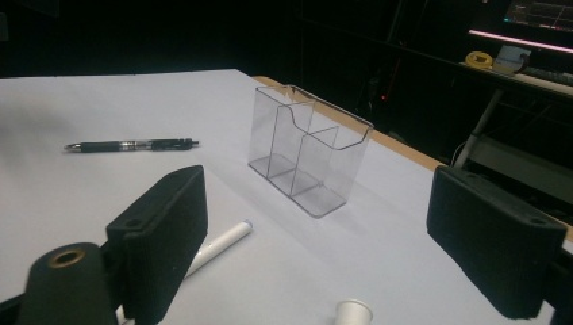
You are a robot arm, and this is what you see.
> Given pixel (558, 119) and pixel (418, 20), return the one farther from the camera. Use a full sentence.
Comparing pixel (558, 119) with pixel (418, 20), the object at greater depth is pixel (418, 20).
> Estimate depth: pixel (547, 209). In metres, please. Use a full sentence.
The camera sees pixel (547, 209) at a depth of 1.39 meters.
> Measure pixel (507, 16) to pixel (418, 20), straight line. In metres, please. Use a full sentence.
The distance of pixel (507, 16) from pixel (418, 20) is about 0.63 meters.
> camera to pixel (354, 49) distance pls
In metres, please. Use a full sentence.
The z-distance from the camera to pixel (354, 49) is 1.66 meters.
> Of pixel (323, 283) and pixel (281, 188), which lies nearer to the camera? Use a full sentence.
Comparing how far pixel (323, 283) and pixel (281, 188) are from the camera, the nearer is pixel (323, 283).
> From this vantage point, how far off is pixel (507, 16) (metres)? Use a full sentence.
Measured from the camera, pixel (507, 16) is 1.33 meters away.
